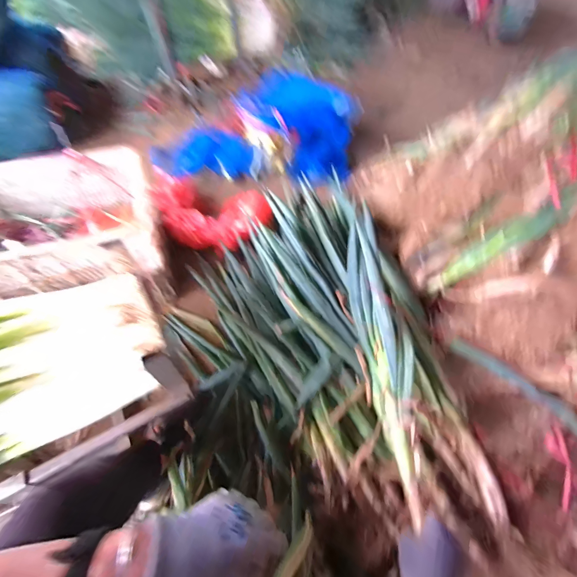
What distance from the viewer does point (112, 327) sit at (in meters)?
0.559

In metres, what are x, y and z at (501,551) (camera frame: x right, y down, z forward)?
(0.420, 0.519, 0.566)

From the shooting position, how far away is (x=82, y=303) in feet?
1.841

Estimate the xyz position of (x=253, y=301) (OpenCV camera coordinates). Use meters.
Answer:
(-0.099, 0.038, 0.806)

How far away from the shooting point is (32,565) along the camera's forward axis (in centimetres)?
23.3

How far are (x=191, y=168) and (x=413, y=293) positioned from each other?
98.2cm

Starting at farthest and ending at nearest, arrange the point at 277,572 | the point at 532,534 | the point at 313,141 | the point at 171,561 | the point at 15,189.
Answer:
the point at 313,141 → the point at 15,189 → the point at 532,534 → the point at 277,572 → the point at 171,561

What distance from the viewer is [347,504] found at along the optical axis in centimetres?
60.7

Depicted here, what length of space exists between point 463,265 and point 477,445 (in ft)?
1.292

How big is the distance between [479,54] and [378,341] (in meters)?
2.360

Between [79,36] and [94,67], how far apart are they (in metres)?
0.129

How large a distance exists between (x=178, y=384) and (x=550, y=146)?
95.7 centimetres

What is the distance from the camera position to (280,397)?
0.699 metres

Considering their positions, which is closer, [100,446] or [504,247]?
[100,446]

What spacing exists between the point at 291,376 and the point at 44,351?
47.9 cm

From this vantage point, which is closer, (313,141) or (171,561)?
(171,561)

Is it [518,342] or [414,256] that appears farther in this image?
[414,256]

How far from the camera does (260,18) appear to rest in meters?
1.445

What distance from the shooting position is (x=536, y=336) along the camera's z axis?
22.40 inches

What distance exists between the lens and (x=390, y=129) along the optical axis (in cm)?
141.1

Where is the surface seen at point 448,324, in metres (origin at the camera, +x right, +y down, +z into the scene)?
(0.363, 0.082, 0.652)

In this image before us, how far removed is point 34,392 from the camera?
473 millimetres

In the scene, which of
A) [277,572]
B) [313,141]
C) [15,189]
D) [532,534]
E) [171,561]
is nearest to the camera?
[171,561]
